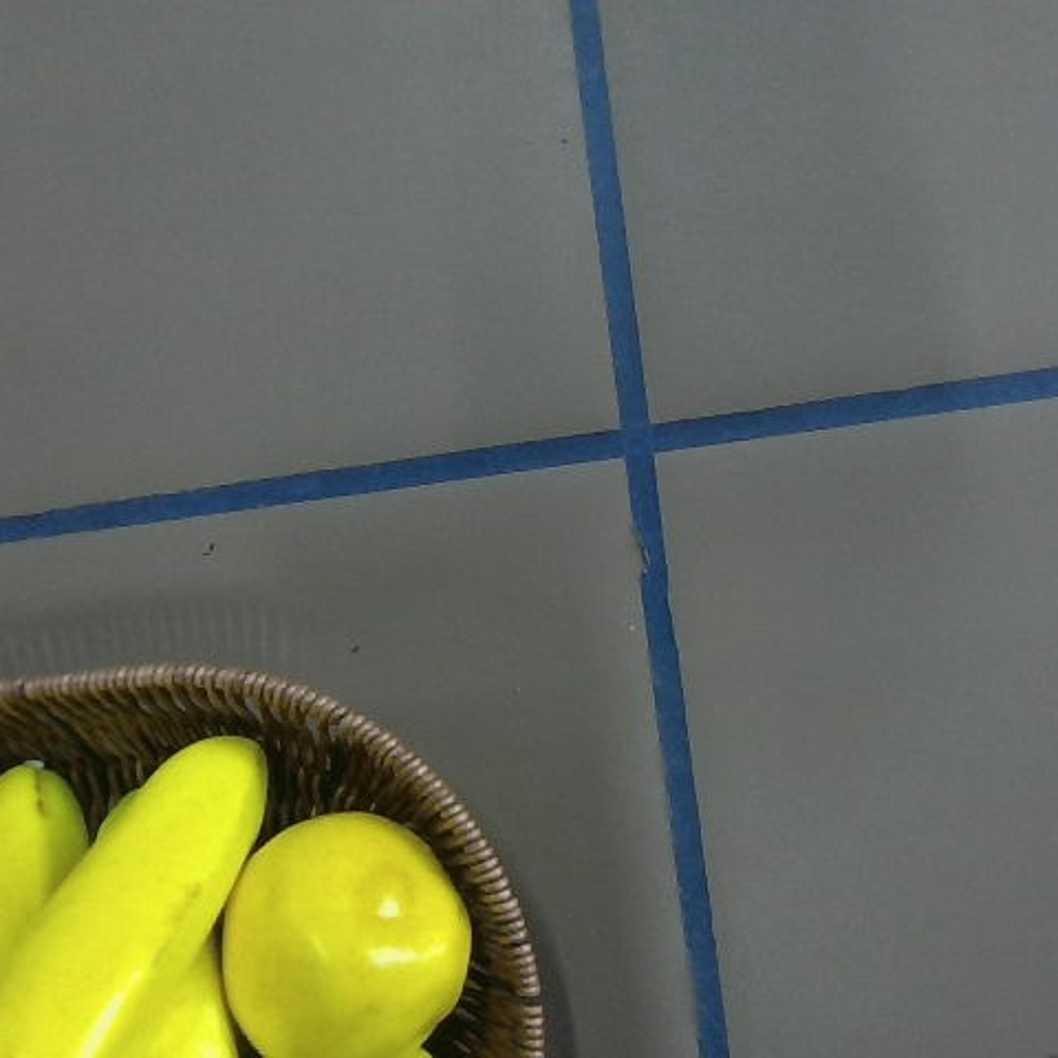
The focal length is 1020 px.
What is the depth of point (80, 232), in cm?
37.6
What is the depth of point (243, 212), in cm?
37.0
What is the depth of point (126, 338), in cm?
37.4
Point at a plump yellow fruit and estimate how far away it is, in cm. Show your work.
Pixel: (344, 937)
Opposite edges: (223, 934), (470, 934)
Size in pixels = 470 - 223 = 247 px
Actual size ~ 7.1 cm
Distance from the camera = focal length * actual size / size in pixels = 1020 * 7.1 / 247 = 29.3 cm
